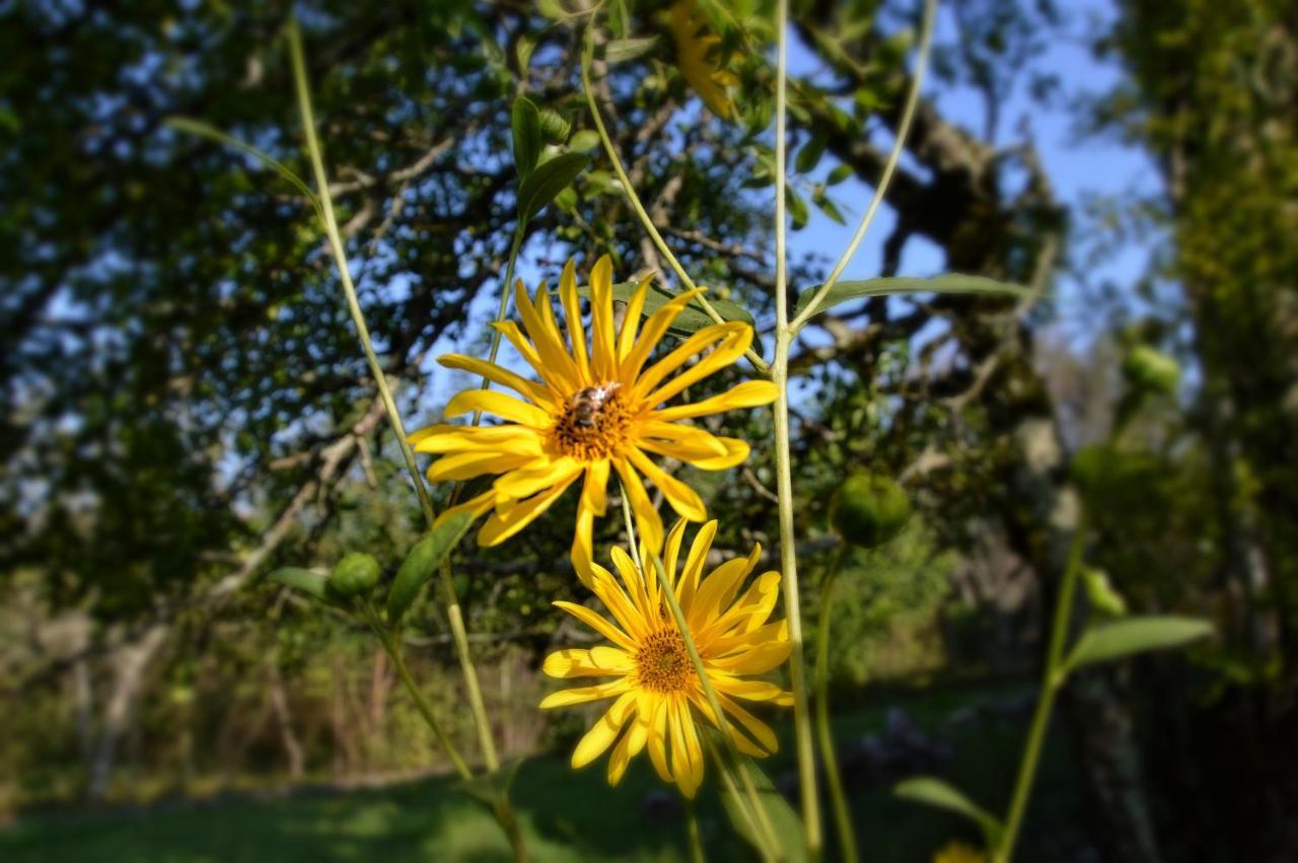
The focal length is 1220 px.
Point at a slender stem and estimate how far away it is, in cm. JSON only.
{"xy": [385, 403], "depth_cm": 26.2}
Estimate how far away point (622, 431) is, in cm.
27.7
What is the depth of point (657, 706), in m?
0.285
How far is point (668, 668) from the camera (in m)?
0.297
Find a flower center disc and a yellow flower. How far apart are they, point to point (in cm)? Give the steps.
Flower center disc: at (592, 423), depth ≈ 28.2 cm
Yellow flower: at (589, 414), depth ≈ 28.2 cm
Gap in the image plane ≈ 0.2 cm
Depth gap = 28.2 − 28.2 = 0.0 cm
Straight-line distance = √(gap in the image plane² + depth gap²) = √(0.2² + 0.0²) = 0.2 cm
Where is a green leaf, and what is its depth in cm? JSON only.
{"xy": [909, 288], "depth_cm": 26.6}
